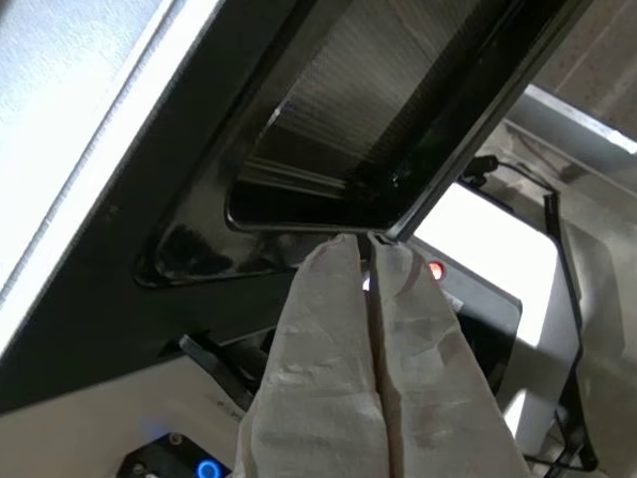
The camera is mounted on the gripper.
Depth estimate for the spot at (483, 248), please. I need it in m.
0.99 m
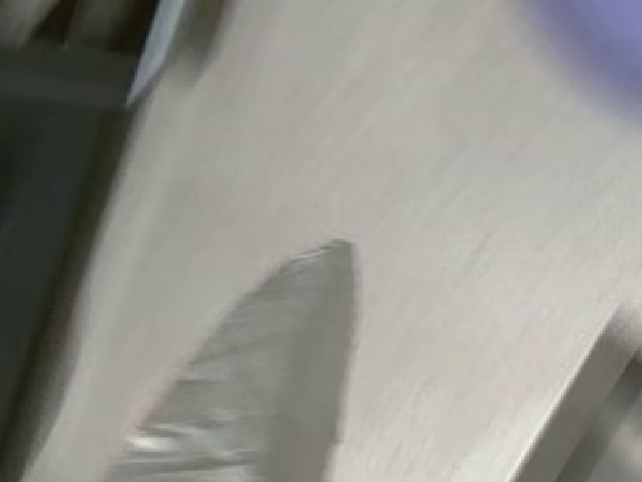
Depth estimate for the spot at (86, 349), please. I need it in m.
0.57 m
